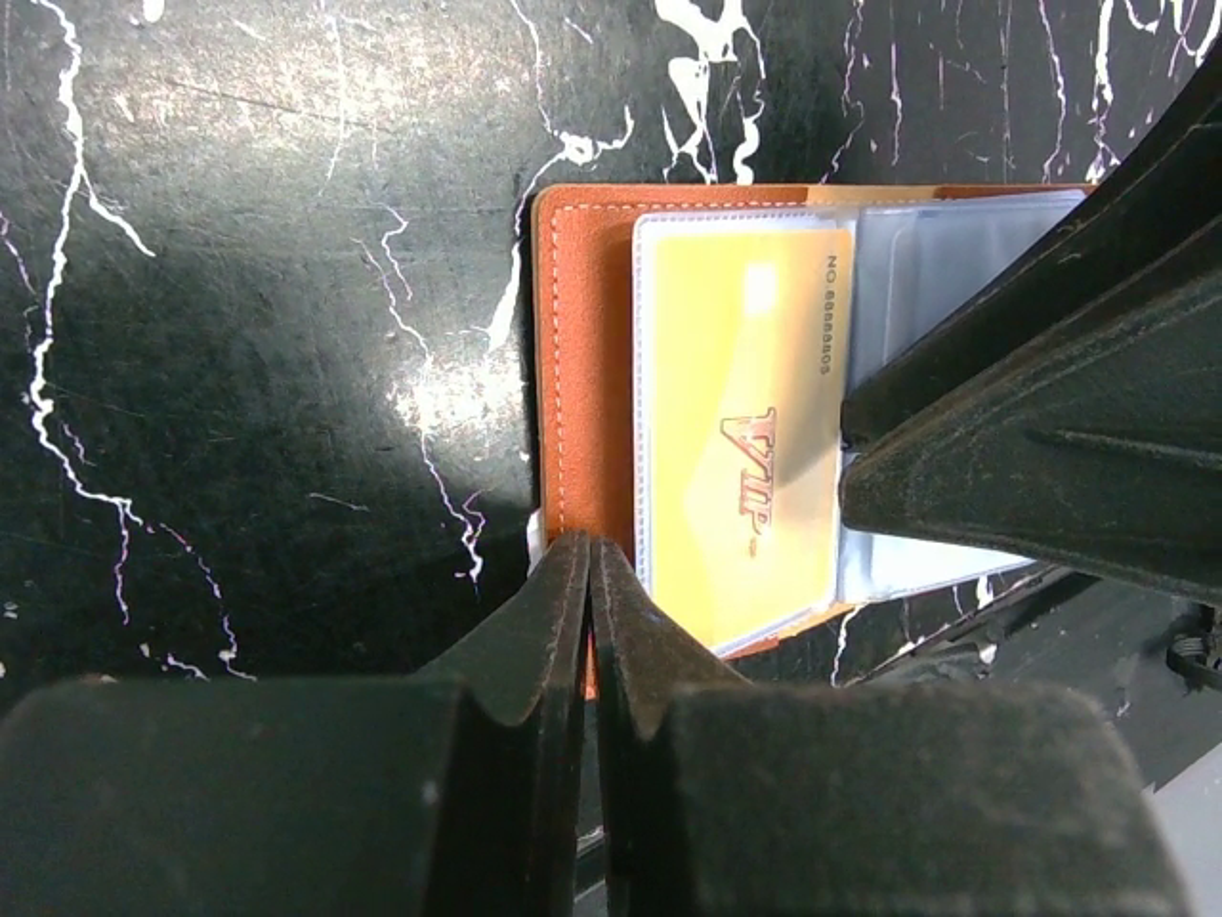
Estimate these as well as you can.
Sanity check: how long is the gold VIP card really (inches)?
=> about 3.6 inches
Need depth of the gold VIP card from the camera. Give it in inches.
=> about 5.6 inches
